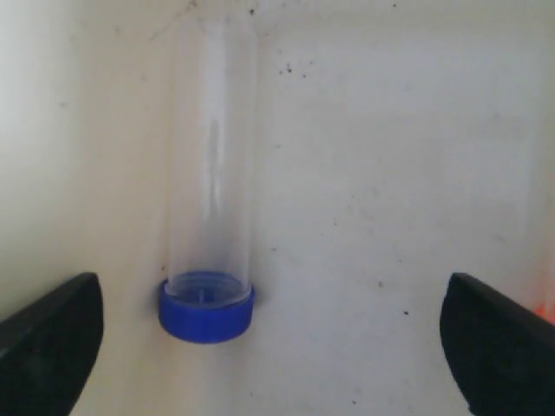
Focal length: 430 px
(1) Which way is the blue cap from the gripper, left or right?
Solution: Left for the blue cap.
(2) Give the vertical distance between the gripper's pointing direction and the blue cap in the hand-mounted camera view.
Solution: A correction of 0.019 m down.
(3) By how much should the gripper move forward to bring its tips level with the blue cap?
Solution: 0.015 m ahead.
